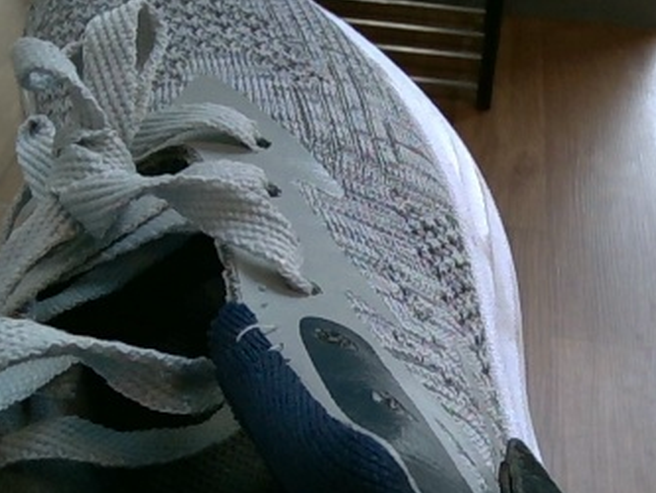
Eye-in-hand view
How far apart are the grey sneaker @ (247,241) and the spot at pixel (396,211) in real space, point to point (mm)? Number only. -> 35
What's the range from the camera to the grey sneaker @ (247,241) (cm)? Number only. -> 10.1
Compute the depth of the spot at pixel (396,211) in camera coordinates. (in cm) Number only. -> 12.9
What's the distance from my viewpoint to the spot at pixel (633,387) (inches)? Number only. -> 26.0
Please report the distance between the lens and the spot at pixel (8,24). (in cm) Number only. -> 110.4
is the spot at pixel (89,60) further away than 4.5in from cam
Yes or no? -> yes
